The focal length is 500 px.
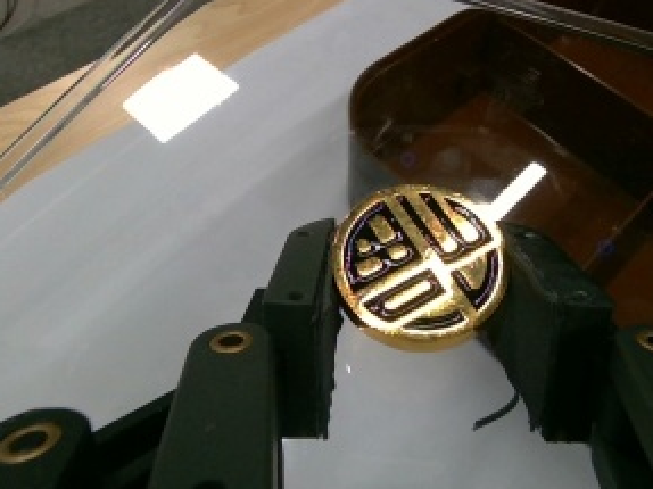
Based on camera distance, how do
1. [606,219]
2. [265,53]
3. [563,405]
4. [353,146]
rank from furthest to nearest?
[265,53]
[606,219]
[353,146]
[563,405]

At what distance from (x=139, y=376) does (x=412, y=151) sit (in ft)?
0.58

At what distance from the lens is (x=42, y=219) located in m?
0.27

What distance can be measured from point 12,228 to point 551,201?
0.921 ft

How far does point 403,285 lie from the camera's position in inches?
3.47

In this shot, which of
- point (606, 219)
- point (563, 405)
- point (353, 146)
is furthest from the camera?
point (606, 219)

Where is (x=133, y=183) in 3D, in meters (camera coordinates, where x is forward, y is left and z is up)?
(0.276, 0.104, 0.033)

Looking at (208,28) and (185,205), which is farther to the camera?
(208,28)

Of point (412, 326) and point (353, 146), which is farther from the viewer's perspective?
point (353, 146)

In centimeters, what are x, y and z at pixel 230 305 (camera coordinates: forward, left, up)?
(23.7, 4.4, -2.9)

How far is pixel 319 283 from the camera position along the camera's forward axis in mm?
82

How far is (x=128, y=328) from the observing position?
23.4cm

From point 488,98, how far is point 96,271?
0.24 m

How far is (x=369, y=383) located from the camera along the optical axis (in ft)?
0.71

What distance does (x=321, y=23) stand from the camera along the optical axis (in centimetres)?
33.9

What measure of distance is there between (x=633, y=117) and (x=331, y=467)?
0.707 ft

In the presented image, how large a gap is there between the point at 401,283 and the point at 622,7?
1.109 ft

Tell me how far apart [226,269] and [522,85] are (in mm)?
192

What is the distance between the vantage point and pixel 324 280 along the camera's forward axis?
85 mm

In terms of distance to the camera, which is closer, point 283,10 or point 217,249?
point 217,249

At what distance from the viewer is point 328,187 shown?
0.27 m

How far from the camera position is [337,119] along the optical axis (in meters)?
0.29

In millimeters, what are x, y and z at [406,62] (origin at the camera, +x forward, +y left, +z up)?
(238, -39, 90)
